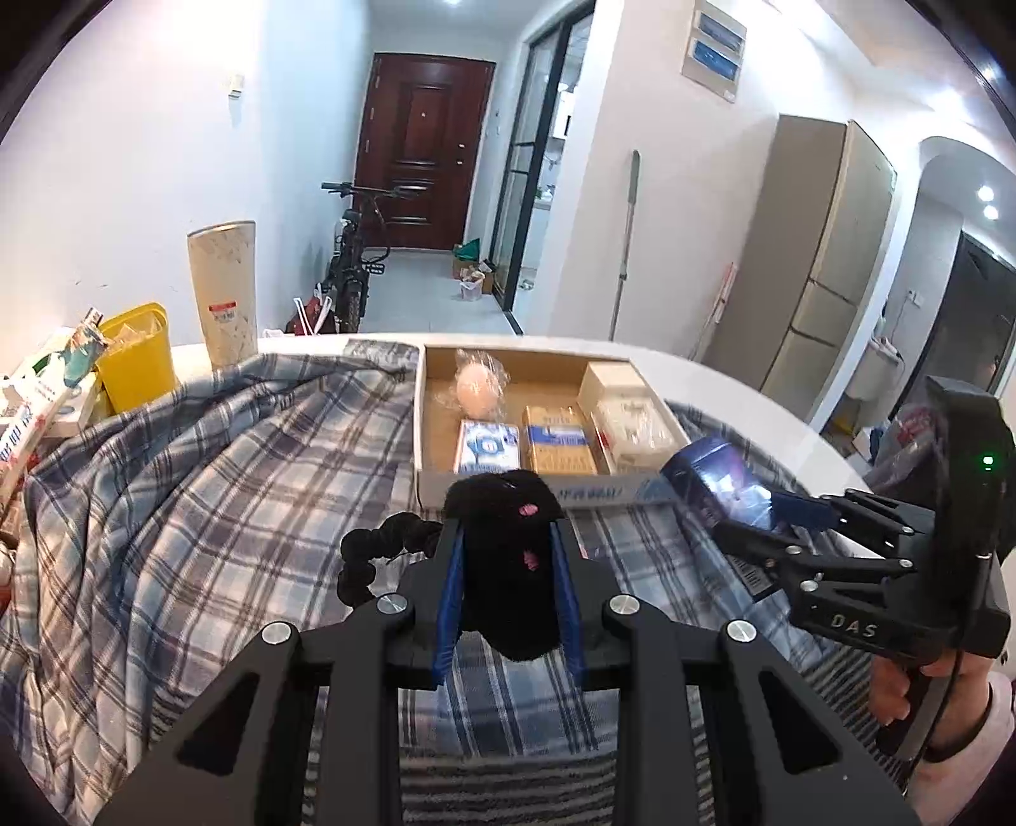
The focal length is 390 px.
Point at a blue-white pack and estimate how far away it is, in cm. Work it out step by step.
Location: (487, 445)
Edge pixels: (459, 446), (520, 452)
Apparent size = √((520 − 459)² + (452 − 446)²) = 61 px
True size ≈ 4.8 cm
Depth = focal length × true size ÷ apparent size = 390 × 4.8 ÷ 61 = 30.7 cm
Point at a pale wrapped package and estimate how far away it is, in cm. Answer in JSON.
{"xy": [632, 417], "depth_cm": 33.1}
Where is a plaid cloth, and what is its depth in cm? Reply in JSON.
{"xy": [223, 483], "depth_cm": 23.8}
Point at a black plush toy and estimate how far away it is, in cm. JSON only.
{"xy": [508, 566], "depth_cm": 11.3}
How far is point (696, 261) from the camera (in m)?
1.563
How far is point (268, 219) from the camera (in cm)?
124.5
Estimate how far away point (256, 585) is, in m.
0.194
